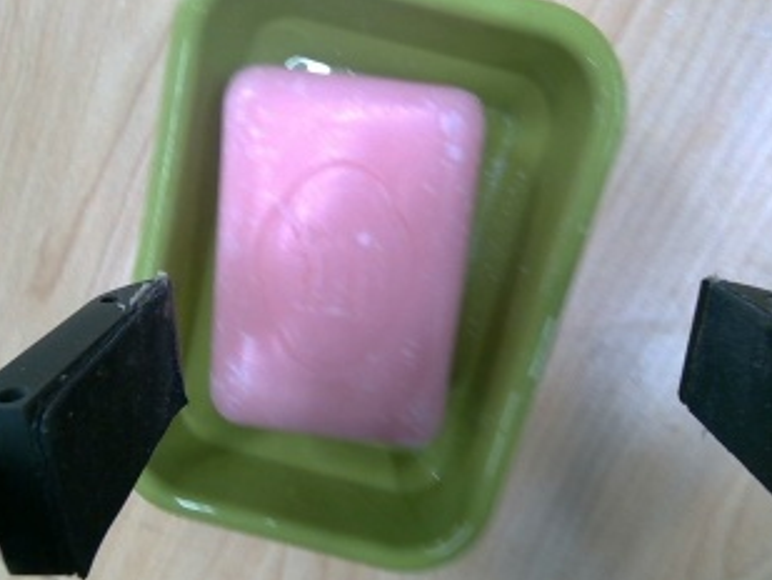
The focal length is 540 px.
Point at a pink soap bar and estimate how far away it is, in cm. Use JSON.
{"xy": [351, 161], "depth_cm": 10.8}
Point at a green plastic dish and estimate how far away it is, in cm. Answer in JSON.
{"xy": [383, 506], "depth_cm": 13.8}
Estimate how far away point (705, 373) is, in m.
0.090
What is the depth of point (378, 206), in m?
0.109
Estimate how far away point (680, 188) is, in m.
0.141
